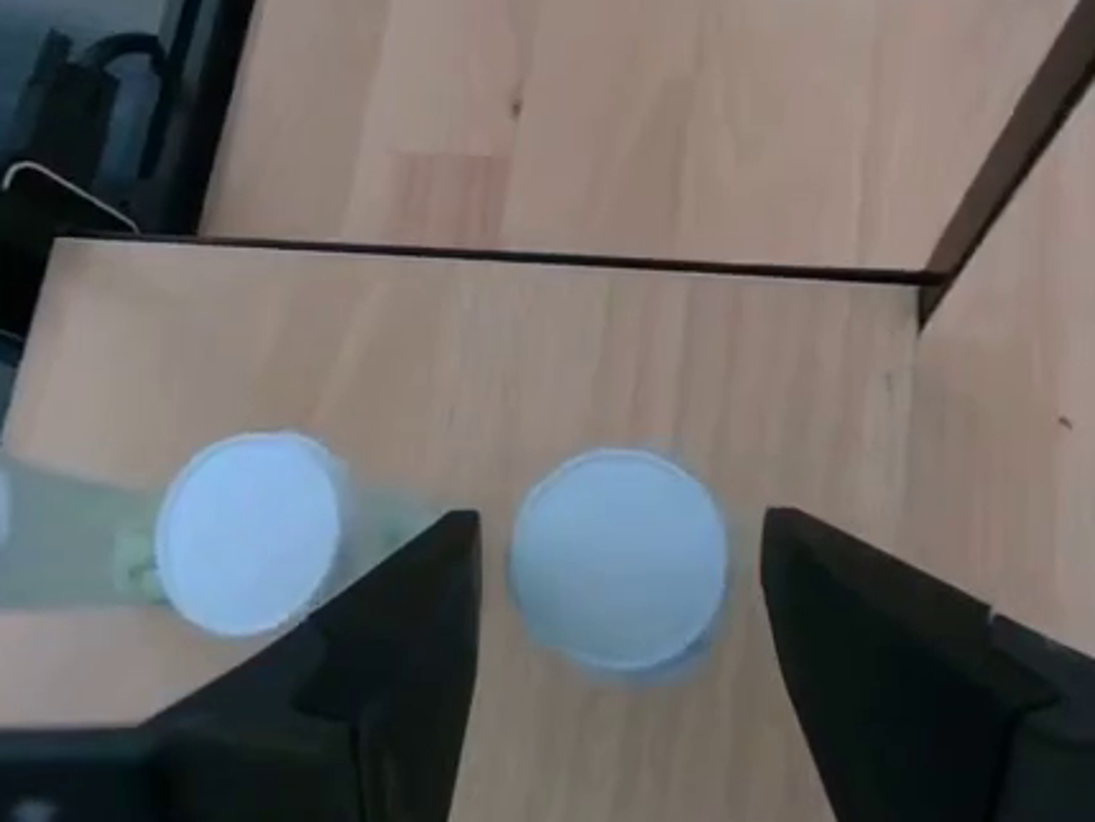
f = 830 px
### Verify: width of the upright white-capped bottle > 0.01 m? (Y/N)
Y

